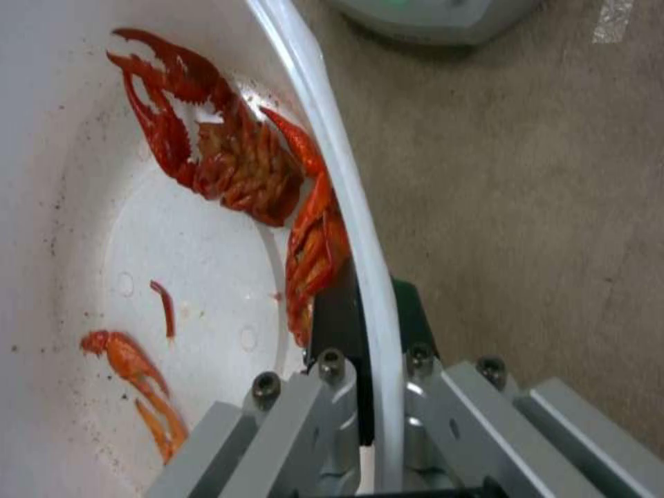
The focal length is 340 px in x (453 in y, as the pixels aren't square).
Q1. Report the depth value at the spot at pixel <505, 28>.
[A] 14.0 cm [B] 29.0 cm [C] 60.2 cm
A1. C

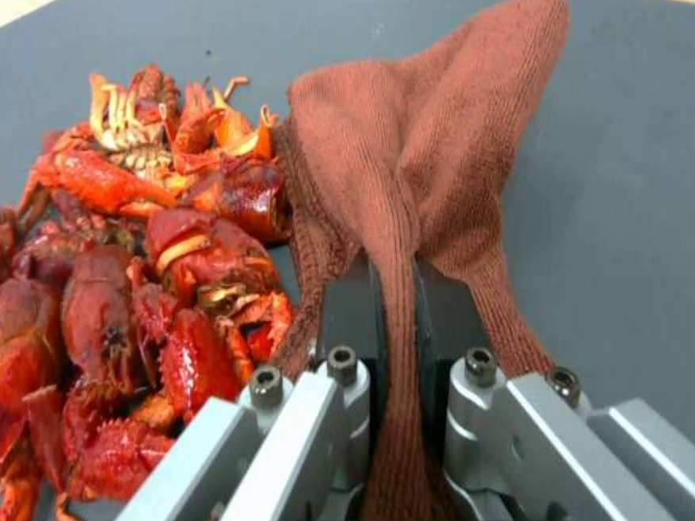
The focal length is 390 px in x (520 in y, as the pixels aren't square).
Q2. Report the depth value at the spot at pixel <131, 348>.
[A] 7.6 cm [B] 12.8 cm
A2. B

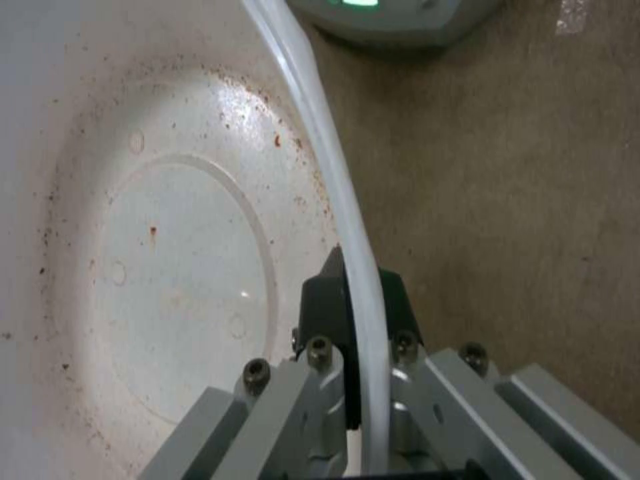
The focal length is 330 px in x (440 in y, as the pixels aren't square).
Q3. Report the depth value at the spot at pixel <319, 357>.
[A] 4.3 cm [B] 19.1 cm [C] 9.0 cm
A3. C

